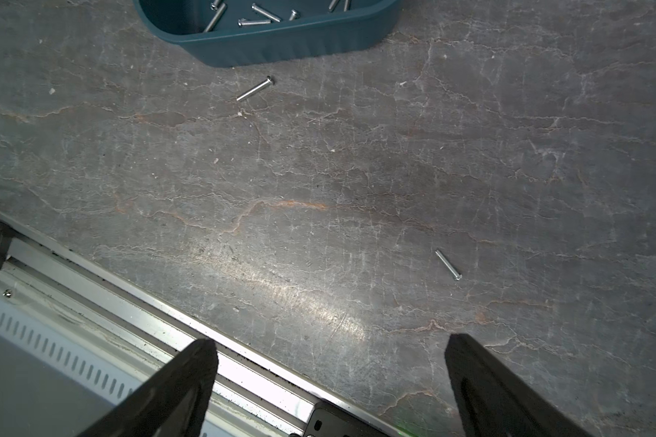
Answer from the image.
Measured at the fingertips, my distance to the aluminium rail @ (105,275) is 33.0 centimeters.
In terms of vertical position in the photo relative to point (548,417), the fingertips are further up.
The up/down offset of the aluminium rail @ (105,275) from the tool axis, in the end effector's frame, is 10.1 centimeters down.
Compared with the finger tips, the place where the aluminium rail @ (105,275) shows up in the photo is higher.
